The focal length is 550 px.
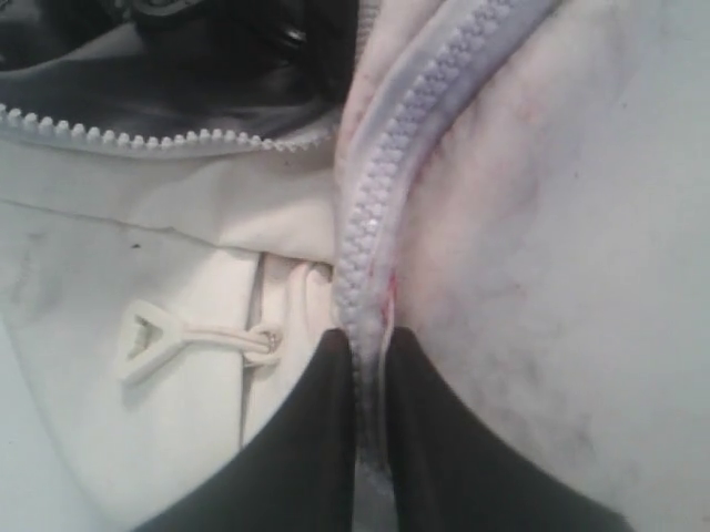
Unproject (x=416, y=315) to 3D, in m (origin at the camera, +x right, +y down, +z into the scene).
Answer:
(0.014, 0.017, 0.126)

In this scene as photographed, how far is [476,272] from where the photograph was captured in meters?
0.127

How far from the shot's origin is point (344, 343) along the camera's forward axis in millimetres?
107

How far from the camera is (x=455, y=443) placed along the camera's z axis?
0.074 m

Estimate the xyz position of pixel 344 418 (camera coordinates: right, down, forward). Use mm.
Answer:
(-2, 28, 86)

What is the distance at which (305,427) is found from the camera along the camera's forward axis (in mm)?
80

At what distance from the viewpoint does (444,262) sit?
12.6 centimetres

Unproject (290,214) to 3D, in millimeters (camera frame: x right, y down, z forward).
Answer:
(-20, -9, 174)

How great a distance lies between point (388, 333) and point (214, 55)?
12.3 centimetres

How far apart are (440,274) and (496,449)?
56 millimetres

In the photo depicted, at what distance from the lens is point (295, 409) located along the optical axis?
0.284 feet

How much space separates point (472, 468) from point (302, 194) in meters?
0.122

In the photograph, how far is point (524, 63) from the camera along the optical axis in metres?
0.118

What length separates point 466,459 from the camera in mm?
70

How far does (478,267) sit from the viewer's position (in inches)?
4.99

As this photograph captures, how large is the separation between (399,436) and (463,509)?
0.89 inches
